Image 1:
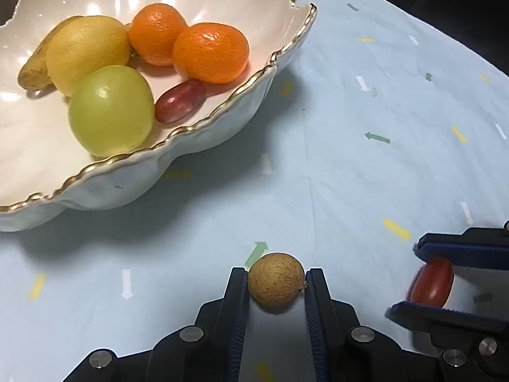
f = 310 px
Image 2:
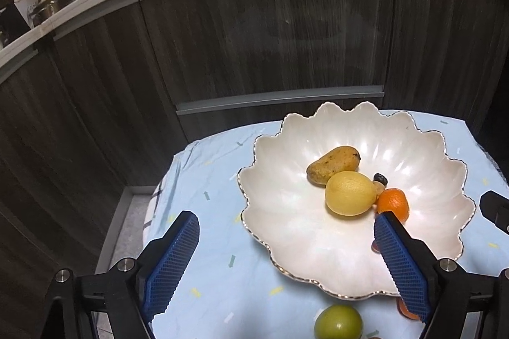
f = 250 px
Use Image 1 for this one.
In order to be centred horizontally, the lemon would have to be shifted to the right.
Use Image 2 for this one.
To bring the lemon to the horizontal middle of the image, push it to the left.
